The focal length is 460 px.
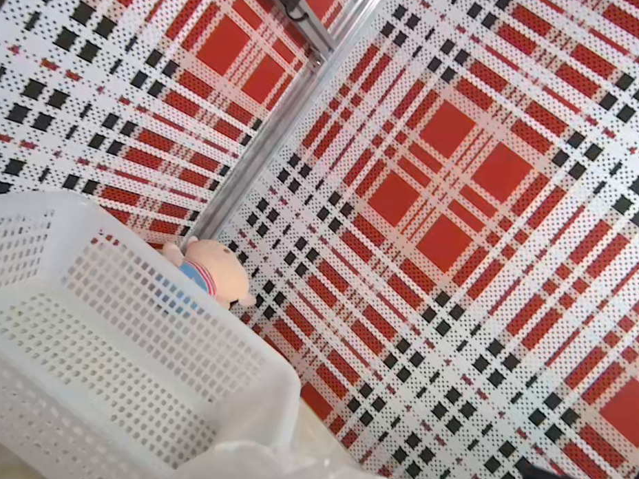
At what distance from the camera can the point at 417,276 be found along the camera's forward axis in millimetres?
787

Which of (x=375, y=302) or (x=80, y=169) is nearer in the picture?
(x=80, y=169)

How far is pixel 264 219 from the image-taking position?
905mm

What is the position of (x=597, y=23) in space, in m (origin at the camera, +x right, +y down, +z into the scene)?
(0.429, -0.311, 0.714)

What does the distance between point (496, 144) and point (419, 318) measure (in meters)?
0.298

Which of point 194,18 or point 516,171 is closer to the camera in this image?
point 194,18

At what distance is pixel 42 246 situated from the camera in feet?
1.748

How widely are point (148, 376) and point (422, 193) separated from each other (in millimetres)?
504

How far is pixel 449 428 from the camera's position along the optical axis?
29.49 inches

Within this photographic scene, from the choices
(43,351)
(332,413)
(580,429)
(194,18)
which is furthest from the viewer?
(332,413)

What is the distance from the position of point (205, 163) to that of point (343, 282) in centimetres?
31.8

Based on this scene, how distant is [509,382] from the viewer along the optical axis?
2.365 ft

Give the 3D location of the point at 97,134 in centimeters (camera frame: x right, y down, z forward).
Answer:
(-30.4, -13.4, 65.3)

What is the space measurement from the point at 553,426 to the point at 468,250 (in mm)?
284

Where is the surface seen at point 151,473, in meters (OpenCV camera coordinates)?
(-0.121, 0.158, 0.333)

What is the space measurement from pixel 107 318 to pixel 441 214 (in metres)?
0.526

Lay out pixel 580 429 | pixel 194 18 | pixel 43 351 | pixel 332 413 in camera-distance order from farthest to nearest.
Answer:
pixel 332 413 → pixel 580 429 → pixel 194 18 → pixel 43 351

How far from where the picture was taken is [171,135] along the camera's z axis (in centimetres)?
74.5

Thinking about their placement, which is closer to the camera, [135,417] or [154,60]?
[135,417]

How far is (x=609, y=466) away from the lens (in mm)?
661

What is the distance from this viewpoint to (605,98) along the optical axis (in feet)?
2.301

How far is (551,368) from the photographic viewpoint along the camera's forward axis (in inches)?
27.53

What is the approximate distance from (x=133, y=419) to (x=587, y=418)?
631mm
